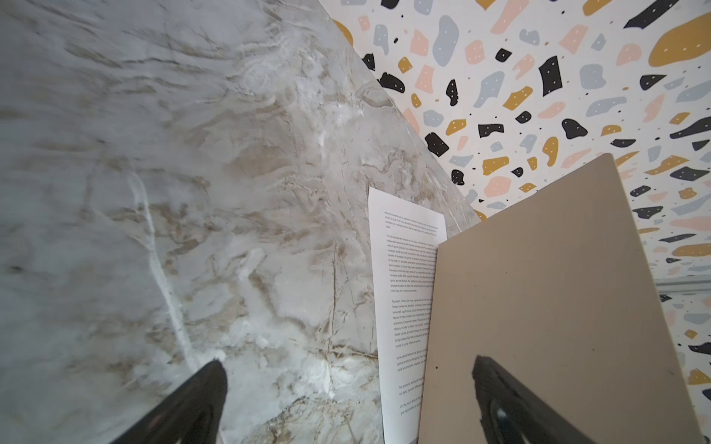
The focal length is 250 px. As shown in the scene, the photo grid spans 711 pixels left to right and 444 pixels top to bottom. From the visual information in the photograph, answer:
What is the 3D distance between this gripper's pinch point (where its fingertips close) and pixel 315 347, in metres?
0.156

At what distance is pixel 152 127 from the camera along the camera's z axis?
0.186 metres

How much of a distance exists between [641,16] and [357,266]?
44.9 centimetres

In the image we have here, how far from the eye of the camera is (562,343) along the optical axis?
0.633ft

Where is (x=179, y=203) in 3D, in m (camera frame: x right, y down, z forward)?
(-0.128, -0.021, 0.188)

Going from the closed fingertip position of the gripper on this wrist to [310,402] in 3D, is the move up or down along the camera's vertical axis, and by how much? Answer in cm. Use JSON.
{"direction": "down", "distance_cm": 9.1}

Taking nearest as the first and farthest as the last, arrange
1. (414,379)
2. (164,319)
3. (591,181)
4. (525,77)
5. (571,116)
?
(164,319) → (591,181) → (414,379) → (525,77) → (571,116)

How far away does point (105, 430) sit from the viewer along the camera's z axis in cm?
14.1

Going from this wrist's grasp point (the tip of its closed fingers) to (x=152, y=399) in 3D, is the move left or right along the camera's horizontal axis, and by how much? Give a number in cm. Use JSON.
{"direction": "left", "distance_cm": 12.3}

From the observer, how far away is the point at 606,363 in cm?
16.6

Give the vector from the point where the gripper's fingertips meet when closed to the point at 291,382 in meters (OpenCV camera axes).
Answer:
(-0.050, 0.070, 0.121)

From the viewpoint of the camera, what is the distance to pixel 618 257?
0.607 feet

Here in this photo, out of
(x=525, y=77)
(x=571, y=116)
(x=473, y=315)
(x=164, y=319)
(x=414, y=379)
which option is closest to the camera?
(x=164, y=319)

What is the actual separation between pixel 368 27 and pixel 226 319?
426 mm

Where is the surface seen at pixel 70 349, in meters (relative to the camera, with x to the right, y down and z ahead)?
(-0.156, 0.060, 0.138)

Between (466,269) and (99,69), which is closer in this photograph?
(99,69)

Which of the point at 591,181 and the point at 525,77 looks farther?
the point at 525,77

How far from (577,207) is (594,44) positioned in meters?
0.275

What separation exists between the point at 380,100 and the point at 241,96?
24.2 centimetres

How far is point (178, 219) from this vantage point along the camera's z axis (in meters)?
0.185

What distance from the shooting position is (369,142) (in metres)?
0.364

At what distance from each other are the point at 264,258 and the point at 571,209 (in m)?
0.284

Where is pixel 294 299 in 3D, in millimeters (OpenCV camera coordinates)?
(-52, 59, 234)

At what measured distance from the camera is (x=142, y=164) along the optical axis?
0.178 meters

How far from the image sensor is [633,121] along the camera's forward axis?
397mm

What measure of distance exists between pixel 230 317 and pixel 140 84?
178 millimetres

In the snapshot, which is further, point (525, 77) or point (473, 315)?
point (525, 77)
